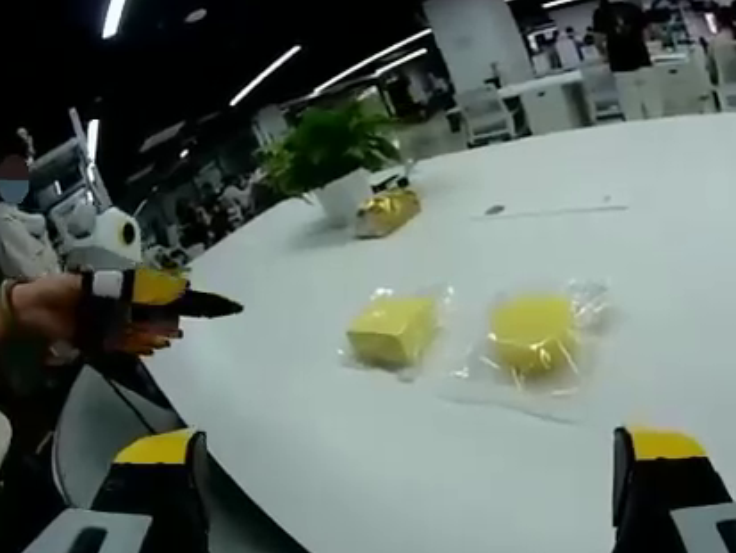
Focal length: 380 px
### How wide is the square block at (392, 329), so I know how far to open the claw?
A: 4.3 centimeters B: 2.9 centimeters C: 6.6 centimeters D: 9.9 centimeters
D

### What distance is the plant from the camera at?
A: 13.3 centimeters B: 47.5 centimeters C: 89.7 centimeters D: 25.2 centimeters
C

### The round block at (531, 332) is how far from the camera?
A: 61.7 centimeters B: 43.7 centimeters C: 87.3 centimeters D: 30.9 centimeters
D

